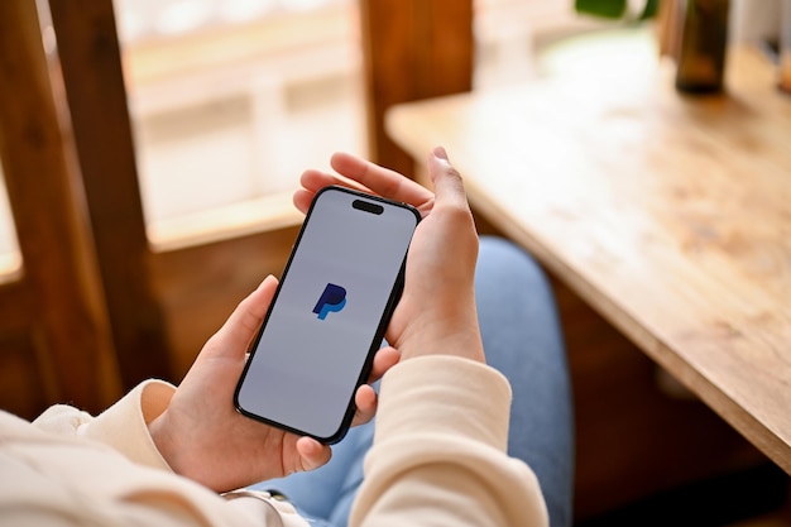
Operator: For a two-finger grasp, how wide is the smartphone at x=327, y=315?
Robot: 66 millimeters
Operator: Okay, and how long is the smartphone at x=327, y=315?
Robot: 142 millimeters
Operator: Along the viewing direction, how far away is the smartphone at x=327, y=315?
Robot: 854 millimeters
